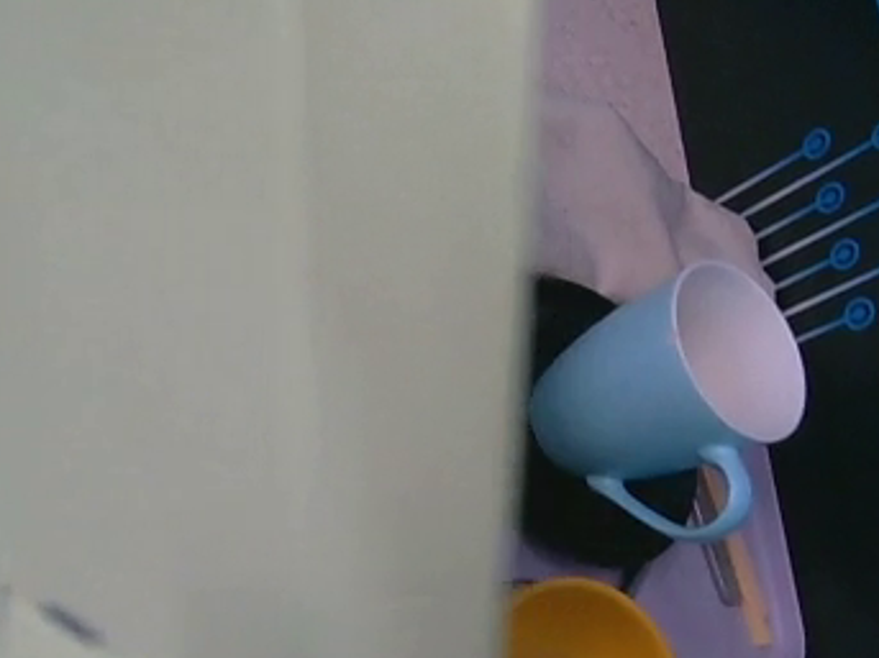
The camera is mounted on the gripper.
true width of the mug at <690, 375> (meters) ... 0.09
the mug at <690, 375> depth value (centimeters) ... 40
